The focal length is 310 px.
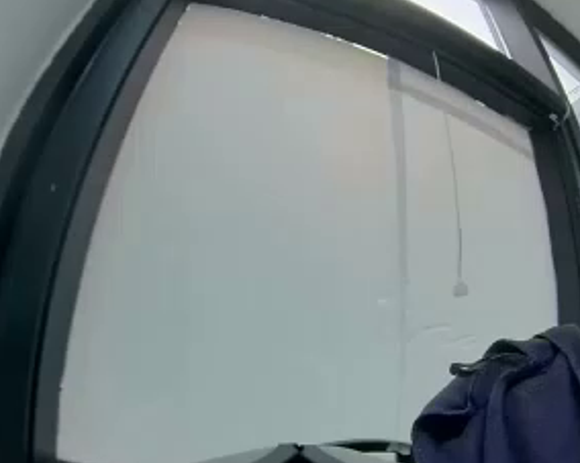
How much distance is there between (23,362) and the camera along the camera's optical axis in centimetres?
20.3

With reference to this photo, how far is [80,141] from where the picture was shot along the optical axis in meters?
0.30

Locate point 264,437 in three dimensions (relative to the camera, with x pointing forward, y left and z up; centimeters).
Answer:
(29.2, 3.0, -22.8)

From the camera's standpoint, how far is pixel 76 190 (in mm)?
289

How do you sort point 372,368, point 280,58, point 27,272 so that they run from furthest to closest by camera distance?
point 280,58
point 372,368
point 27,272

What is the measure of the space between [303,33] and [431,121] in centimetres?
28.1

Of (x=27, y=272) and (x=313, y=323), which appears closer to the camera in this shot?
(x=27, y=272)

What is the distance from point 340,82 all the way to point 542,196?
48.6 cm

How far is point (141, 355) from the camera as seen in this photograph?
0.983 feet

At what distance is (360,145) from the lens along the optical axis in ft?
1.56

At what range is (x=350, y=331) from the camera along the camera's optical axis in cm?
36.1

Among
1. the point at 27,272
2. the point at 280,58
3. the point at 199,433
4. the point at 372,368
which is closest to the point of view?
the point at 27,272

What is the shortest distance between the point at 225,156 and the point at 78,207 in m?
0.19

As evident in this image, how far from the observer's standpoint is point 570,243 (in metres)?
0.49

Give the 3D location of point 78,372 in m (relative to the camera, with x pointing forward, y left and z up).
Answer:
(0.276, 0.235, -0.144)

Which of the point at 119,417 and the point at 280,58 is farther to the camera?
the point at 280,58

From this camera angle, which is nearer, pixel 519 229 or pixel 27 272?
pixel 27 272

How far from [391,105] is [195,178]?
35.9 centimetres

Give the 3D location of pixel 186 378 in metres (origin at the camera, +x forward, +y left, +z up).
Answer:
(0.301, 0.115, -0.157)

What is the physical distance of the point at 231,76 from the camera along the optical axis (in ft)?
1.54

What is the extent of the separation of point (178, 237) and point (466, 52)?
61.0cm

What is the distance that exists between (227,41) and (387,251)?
1.405 feet

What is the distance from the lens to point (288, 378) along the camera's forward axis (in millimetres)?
324
